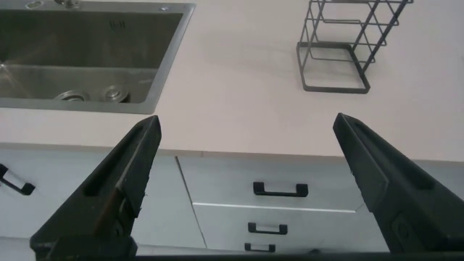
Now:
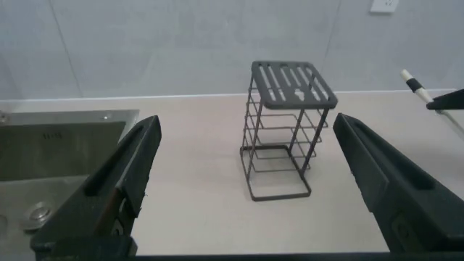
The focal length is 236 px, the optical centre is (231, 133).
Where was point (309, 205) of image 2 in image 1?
[364, 101]
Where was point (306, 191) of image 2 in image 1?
[363, 87]
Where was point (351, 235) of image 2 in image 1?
[406, 132]
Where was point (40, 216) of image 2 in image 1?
[112, 95]
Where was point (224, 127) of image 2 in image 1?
[282, 25]
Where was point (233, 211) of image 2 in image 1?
[283, 95]
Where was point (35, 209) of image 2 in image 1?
[109, 90]
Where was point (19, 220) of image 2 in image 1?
[96, 98]
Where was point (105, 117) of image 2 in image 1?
[163, 9]
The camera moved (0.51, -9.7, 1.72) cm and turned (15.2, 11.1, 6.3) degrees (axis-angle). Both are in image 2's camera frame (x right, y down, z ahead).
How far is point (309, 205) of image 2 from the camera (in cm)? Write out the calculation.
In image 1: (364, 101)
Lens distortion: small
With the camera's turn undone = (364, 101) rotated by (-15.2, -11.1, -6.3) degrees = (308, 153)
Disparity in y = 153 - 205 = -52 px
Pixels from centre = 153 - 133 = 20 px
Depth = (focal length · move down - pixels from centre · move ahead) / disparity = (236 · (-9.7) - 20 · 1.72) / (-52) = (-2289.2 - 34.4) / (-52) = -2323.6 / (-52) = 44.7 cm
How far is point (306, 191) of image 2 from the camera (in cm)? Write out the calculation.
In image 1: (363, 87)
Lens distortion: small
With the camera's turn undone = (363, 87) rotated by (-15.2, -11.1, -6.3) degrees = (304, 141)
Disparity in y = 141 - 191 = -50 px
Pixels from centre = 141 - 133 = 8 px
Depth = (focal length · move down - pixels from centre · move ahead) / disparity = (236 · (-9.7) - 8 · 1.72) / (-50) = (-2289.2 - 13.76) / (-50) = -2302.96 / (-50) = 46.1 cm
